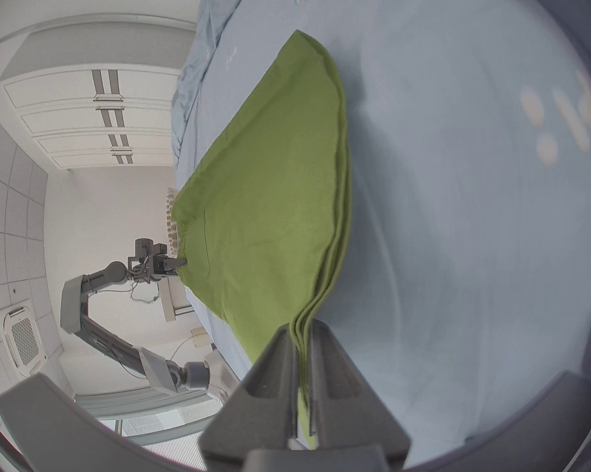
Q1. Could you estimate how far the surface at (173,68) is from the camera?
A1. Roughly 32.1 in

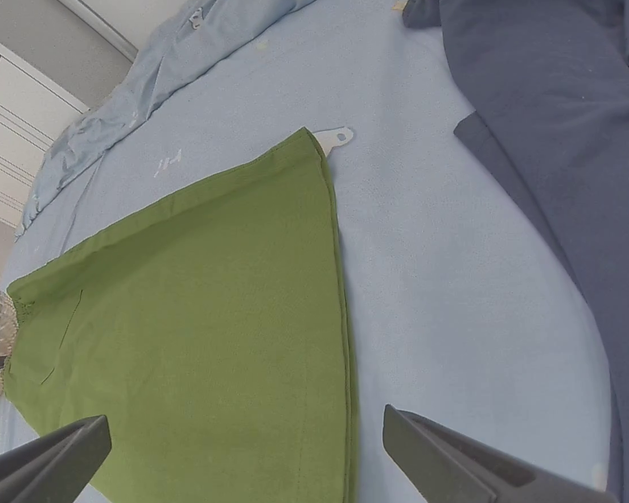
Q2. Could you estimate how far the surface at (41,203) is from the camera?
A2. Roughly 28.0 in

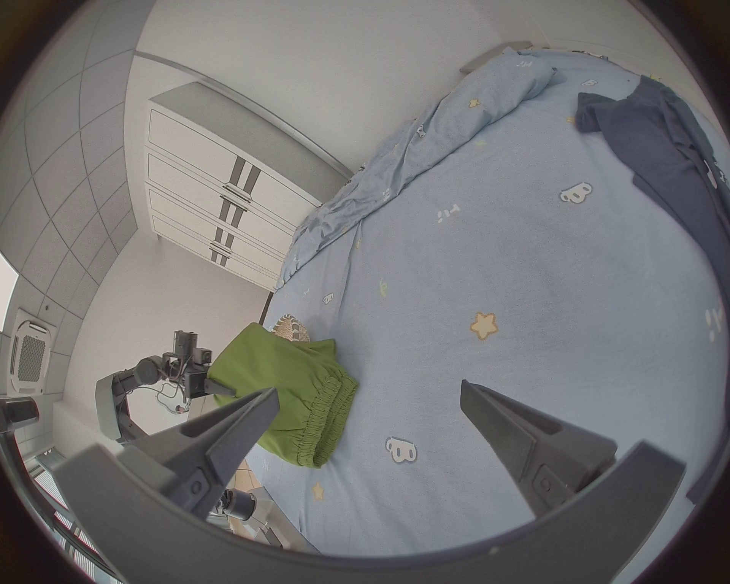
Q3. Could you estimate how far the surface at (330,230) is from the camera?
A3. Roughly 31.4 in

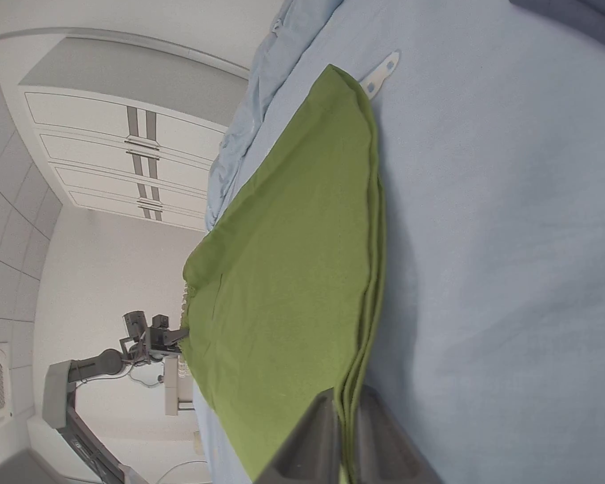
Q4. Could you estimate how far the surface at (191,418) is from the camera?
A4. Roughly 104.2 in

